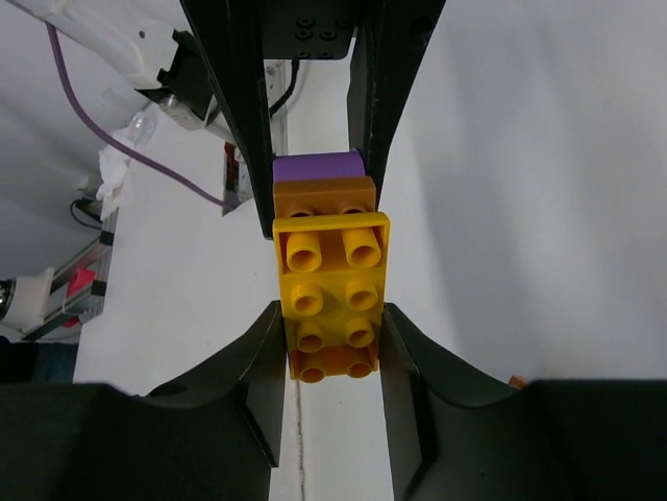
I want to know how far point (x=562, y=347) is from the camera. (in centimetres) 25.9 cm
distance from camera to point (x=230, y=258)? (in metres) 0.526 m
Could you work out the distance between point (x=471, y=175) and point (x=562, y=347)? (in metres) 0.148 m
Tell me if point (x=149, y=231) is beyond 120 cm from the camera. No
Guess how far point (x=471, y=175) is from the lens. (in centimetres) 33.5 cm
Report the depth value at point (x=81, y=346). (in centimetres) 78.5 cm
